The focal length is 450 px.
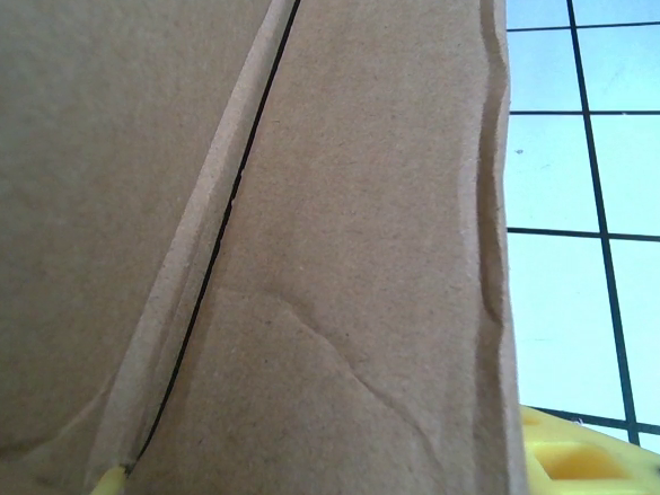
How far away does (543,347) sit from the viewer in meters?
0.211

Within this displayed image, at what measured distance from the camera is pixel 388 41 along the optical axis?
9.6 centimetres

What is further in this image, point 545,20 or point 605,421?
point 545,20

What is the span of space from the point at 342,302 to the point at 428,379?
17 mm

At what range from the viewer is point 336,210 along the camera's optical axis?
7.6 cm

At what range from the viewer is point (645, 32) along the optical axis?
32.8cm

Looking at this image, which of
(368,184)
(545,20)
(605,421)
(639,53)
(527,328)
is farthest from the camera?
(545,20)

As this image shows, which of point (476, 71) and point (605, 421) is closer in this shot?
point (476, 71)

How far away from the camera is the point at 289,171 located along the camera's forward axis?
83 mm

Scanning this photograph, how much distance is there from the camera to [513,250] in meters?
0.244

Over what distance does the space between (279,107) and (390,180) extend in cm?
3.1

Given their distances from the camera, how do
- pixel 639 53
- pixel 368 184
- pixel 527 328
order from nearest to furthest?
pixel 368 184 < pixel 527 328 < pixel 639 53

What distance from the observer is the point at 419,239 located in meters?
0.071

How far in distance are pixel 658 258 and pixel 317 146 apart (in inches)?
8.76

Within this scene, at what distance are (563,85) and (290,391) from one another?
329mm

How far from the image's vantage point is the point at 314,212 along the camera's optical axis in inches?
3.03

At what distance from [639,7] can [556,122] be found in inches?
5.72

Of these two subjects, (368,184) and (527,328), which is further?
(527,328)

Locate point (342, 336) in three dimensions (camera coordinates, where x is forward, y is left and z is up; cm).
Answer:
(6.5, -0.2, -1.3)

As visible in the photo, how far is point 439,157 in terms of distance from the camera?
0.256 ft

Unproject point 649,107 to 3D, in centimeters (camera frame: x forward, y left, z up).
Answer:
(28.6, -20.3, 8.9)

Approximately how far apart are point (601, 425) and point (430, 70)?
0.579ft

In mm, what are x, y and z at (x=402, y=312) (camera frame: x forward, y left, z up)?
(65, -10, -10)
